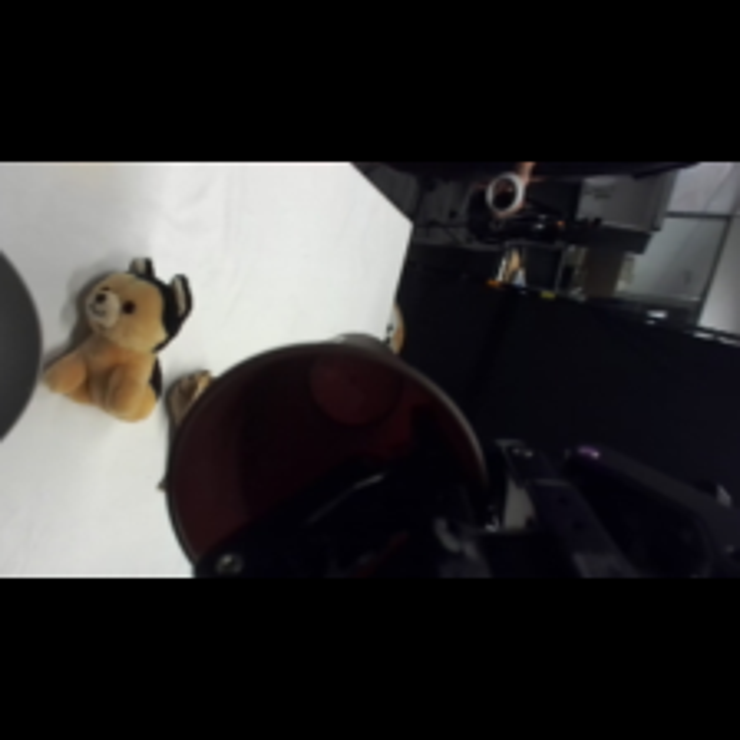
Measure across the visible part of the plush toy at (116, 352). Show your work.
Real size ≈ 11.4 cm
Edge pixels: (91, 405), (154, 274)
Size in pixels = √((154 - 91)² + (405 - 274)²) = 145 px
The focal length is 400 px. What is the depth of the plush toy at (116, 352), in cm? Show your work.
Distance from the camera = focal length × real size / size in pixels = 400 × 11.4 / 145 = 31.4 cm
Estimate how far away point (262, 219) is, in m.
0.468
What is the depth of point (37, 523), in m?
0.331
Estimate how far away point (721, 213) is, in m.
3.628
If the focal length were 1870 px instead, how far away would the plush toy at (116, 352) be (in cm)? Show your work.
Distance from the camera = focal length × real size / size in pixels = 1870 × 11.4 / 145 = 147.0 cm
